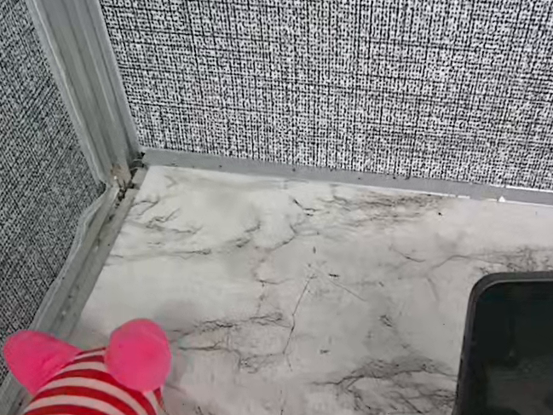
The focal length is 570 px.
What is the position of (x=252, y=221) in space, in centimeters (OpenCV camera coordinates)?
(-1.9, 1.6, 54.2)

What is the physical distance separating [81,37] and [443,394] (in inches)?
17.28

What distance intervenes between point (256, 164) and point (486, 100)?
23.5 cm

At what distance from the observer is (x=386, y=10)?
0.517 m

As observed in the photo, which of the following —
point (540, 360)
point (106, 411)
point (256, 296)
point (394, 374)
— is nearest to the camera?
point (540, 360)

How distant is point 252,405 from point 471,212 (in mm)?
271

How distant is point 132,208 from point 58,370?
211 millimetres

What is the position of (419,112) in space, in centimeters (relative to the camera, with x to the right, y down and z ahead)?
(14.2, -8.2, 56.4)

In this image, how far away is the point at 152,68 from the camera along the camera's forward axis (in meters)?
0.601

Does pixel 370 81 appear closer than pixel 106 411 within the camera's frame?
No

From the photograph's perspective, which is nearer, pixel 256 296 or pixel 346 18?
pixel 256 296

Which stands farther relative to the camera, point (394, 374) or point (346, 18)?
point (346, 18)

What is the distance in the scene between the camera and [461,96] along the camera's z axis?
1.789 ft

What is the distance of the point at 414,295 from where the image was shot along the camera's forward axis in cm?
47.1

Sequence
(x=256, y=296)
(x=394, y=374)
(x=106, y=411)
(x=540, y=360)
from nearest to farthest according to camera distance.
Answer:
(x=540, y=360) → (x=106, y=411) → (x=394, y=374) → (x=256, y=296)

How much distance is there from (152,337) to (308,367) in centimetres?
12.7

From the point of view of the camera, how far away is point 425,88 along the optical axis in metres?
0.549

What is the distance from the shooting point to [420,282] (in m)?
0.480

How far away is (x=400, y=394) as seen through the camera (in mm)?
406

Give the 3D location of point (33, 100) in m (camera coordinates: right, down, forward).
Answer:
(-0.207, -0.081, 0.545)

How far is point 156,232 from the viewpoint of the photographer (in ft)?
1.771

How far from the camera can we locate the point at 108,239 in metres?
0.538

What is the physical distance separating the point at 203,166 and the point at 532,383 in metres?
0.425
